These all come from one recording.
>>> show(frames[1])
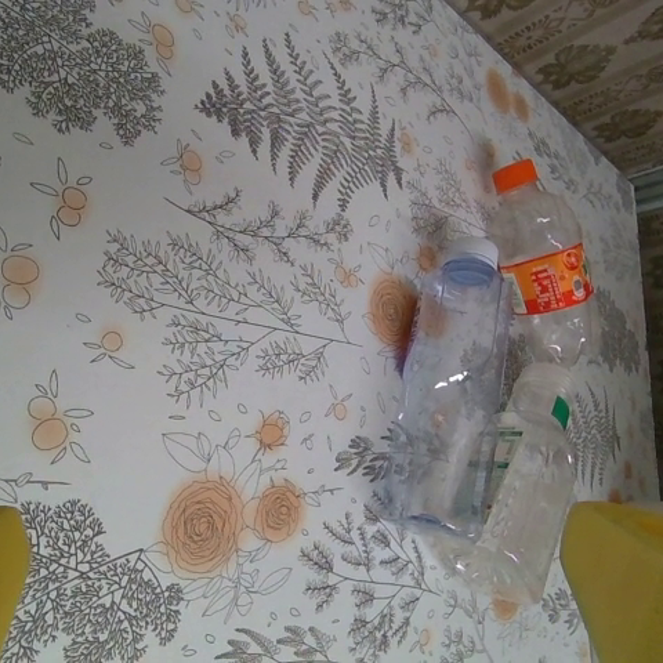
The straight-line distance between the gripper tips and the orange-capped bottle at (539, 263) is 36.1 centimetres.
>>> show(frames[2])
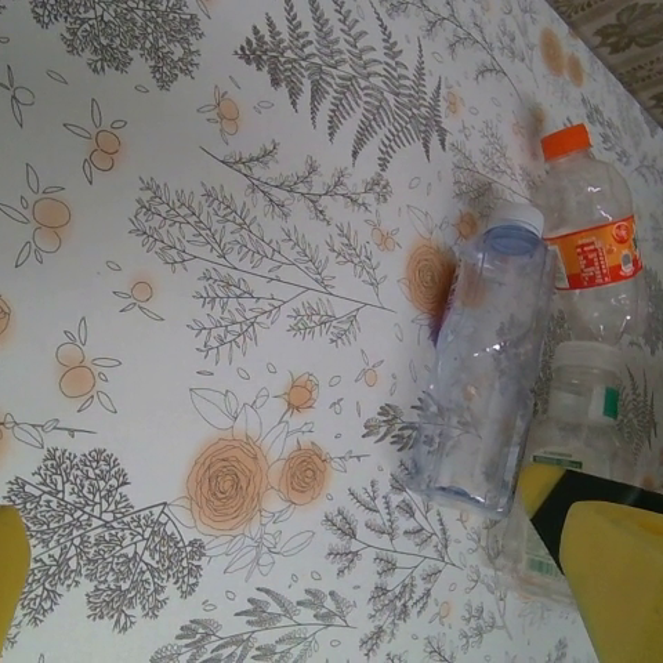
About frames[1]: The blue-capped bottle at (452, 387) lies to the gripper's right.
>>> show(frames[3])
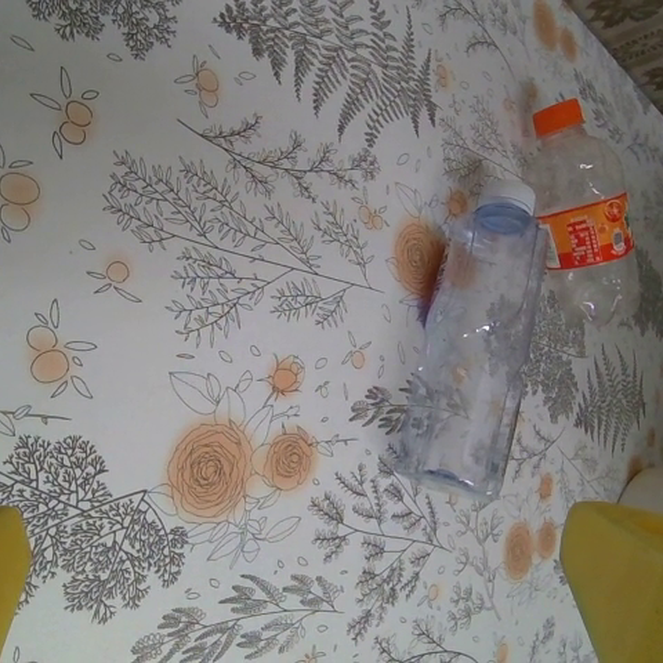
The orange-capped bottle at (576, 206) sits 35.7 centimetres from the gripper's fingertips.
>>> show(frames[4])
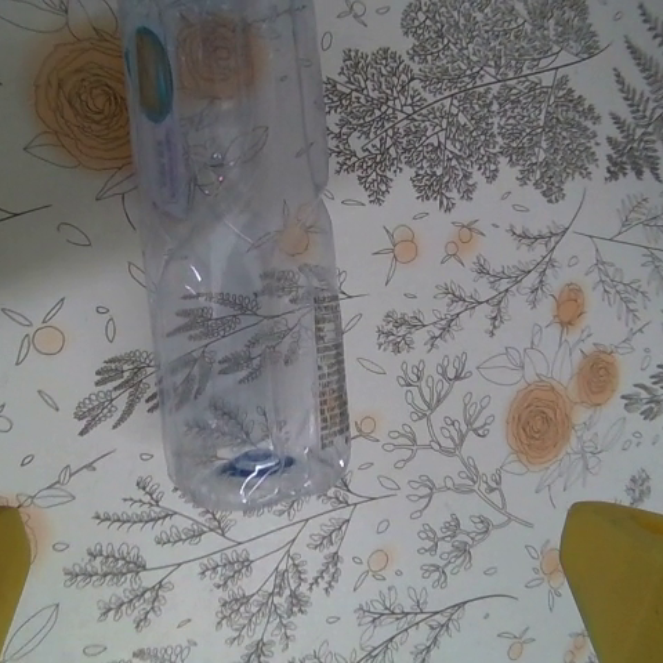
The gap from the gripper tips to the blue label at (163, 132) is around 13.5 centimetres.
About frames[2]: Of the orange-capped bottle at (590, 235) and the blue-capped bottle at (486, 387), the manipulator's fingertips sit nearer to the blue-capped bottle.
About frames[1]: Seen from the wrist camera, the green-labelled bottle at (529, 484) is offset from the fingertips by 14.3 centimetres to the right.
